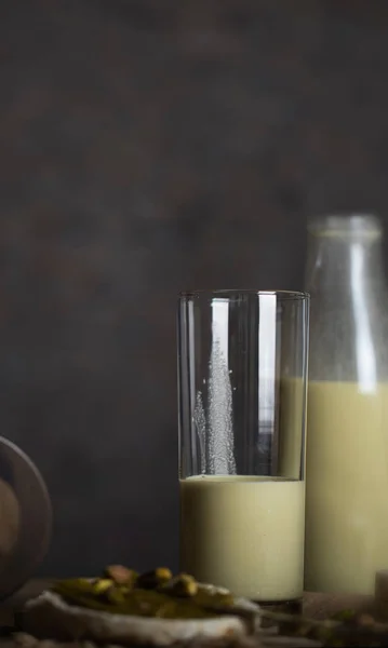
> What's the camera's distance to the rim of glass at (244,293)?
(A) 767 millimeters
(B) 1422 millimeters
(C) 2635 millimeters
(D) 414 millimeters
A
> Find the distance between the tall drinking glass at (243,440) and point (276,477).
(A) 23 millimeters
(B) 11 millimeters
A
> Distance between the rim of glass at (244,293) and point (290,304) please
24 millimeters
> How far back from the lens is the tall drinking glass at (243,440)?
(A) 487 millimeters
(B) 311 millimeters
(C) 763 millimeters
(D) 1196 millimeters
C
> Point (290,304) — depth?
(A) 525 millimeters
(B) 775 millimeters
(C) 355 millimeters
B
> Distance of point (358,556) from the lens?
(A) 806 millimeters
(B) 435 millimeters
A
